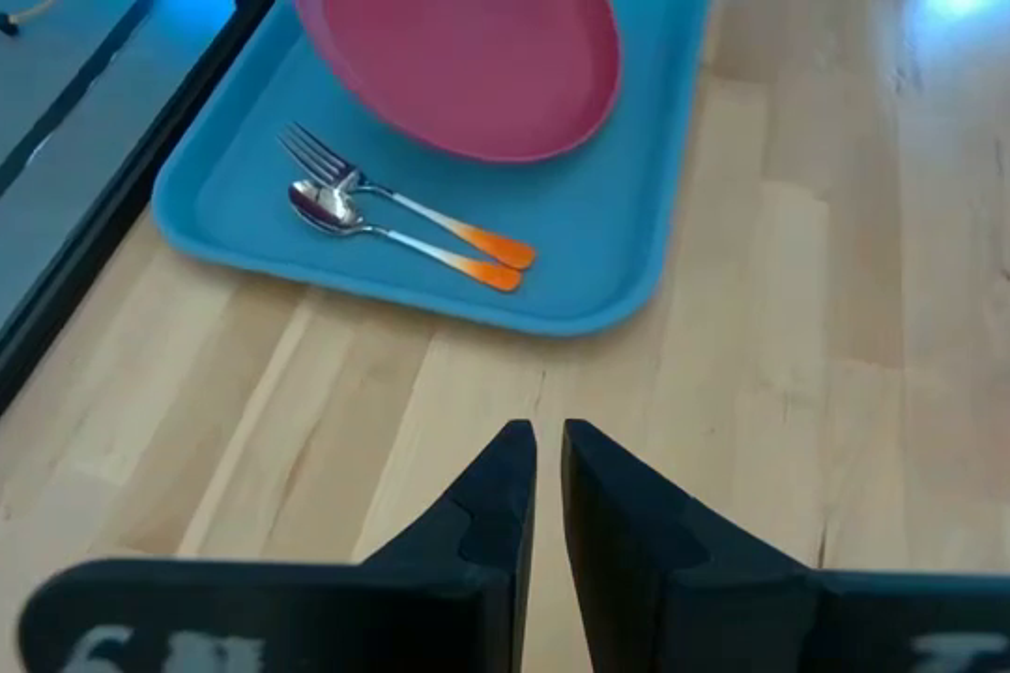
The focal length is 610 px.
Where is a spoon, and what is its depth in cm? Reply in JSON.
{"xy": [322, 208], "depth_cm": 41.1}
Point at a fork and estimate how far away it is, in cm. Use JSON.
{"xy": [315, 156], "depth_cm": 45.1}
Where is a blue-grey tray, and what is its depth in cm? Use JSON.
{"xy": [584, 204], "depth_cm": 42.8}
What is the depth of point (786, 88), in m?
0.479
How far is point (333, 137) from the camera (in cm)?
46.5
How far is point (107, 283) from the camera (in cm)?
40.7
